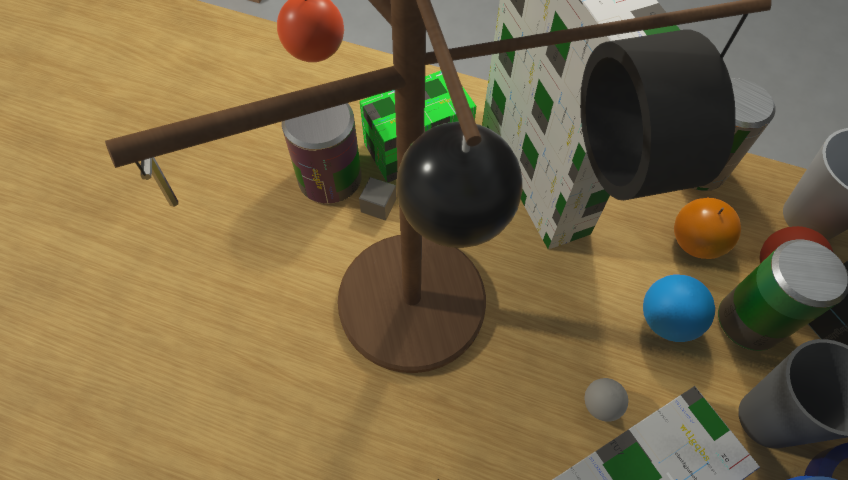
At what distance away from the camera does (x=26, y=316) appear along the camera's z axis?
651 millimetres

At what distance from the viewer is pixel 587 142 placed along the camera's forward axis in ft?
1.363

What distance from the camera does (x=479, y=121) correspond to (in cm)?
78.2

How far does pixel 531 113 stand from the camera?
0.622 meters

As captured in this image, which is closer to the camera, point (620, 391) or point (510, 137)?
point (620, 391)

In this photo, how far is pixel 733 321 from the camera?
24.67 inches

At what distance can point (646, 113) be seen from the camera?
1.088ft

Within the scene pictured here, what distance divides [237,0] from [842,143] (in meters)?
1.663

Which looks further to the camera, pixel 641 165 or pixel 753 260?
pixel 753 260

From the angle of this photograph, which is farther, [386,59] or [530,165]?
[386,59]

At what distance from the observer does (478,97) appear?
2.626 ft

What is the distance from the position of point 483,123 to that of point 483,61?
1.055 m

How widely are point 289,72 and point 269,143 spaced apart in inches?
4.53

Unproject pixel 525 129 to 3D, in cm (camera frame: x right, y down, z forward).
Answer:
(10.4, -11.3, 64.9)

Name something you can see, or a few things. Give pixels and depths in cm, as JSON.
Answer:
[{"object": "ball", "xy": [606, 399], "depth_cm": 57.8}]

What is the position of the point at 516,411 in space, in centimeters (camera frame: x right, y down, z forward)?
(8.9, 16.6, 61.0)

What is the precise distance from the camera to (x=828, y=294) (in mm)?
540

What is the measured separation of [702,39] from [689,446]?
37.2 centimetres
